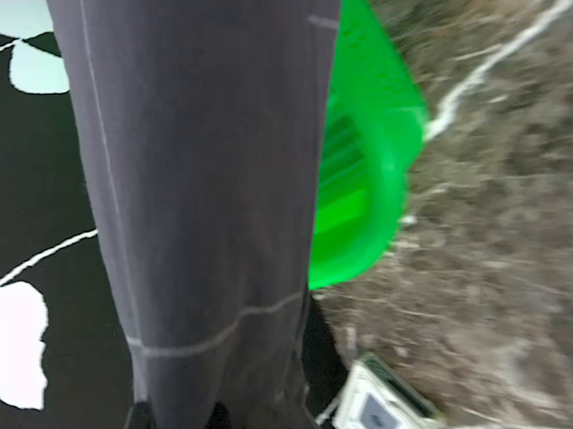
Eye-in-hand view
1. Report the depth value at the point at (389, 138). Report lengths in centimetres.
20.0
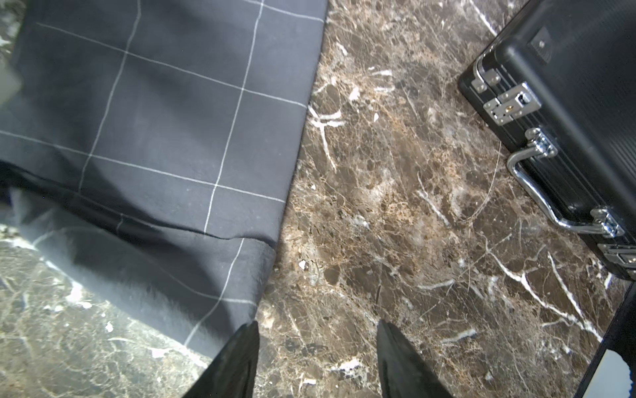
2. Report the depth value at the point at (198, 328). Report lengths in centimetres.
17.3
